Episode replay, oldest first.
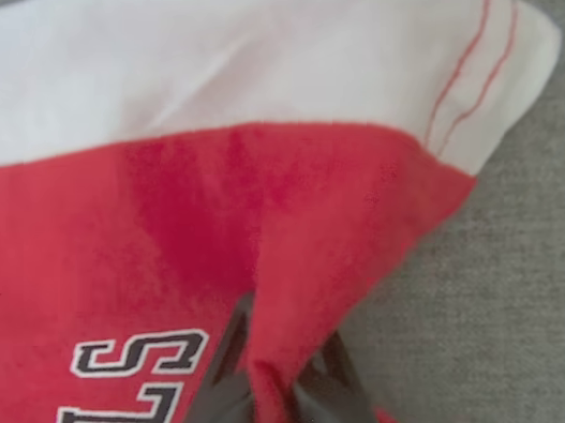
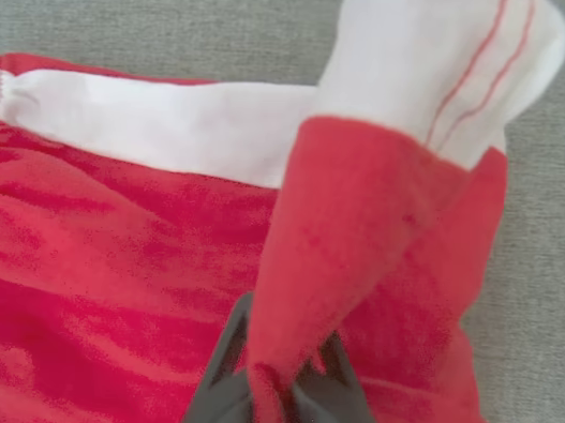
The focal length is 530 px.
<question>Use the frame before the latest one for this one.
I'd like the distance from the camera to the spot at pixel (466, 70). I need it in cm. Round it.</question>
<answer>8cm from the camera.</answer>
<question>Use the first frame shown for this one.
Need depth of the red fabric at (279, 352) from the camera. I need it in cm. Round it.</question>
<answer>I'd estimate 8cm.</answer>
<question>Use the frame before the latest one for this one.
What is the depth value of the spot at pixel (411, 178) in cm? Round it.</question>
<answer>That's 9cm.</answer>
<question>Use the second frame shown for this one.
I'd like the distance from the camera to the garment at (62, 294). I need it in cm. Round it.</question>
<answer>Around 15cm.</answer>
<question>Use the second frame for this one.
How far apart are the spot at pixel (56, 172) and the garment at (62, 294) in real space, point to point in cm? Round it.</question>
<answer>Close to 4cm.</answer>
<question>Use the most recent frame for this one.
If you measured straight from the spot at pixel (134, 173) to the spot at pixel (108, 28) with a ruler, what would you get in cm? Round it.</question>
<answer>Around 6cm.</answer>
